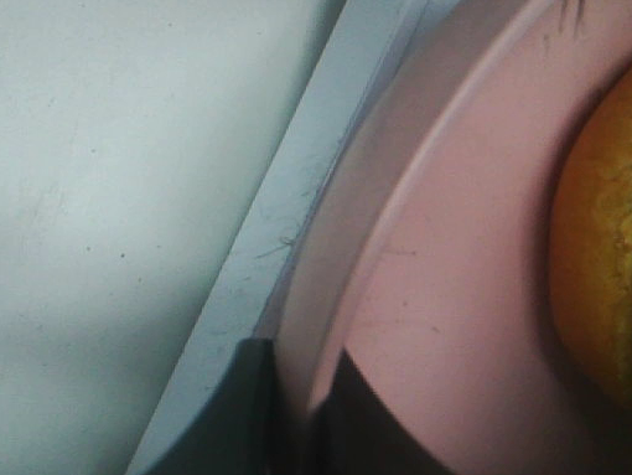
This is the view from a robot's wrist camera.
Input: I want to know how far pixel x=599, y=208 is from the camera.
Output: Somewhere near 0.129 metres.
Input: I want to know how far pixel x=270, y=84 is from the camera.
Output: Somewhere near 0.218 metres.
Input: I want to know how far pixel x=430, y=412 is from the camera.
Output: Somewhere near 0.133 metres.
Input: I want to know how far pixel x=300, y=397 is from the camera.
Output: Somewhere near 0.094 metres.
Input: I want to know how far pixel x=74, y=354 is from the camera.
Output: Somewhere near 0.199 metres.
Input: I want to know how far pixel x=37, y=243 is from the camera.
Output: Somewhere near 0.184 metres.
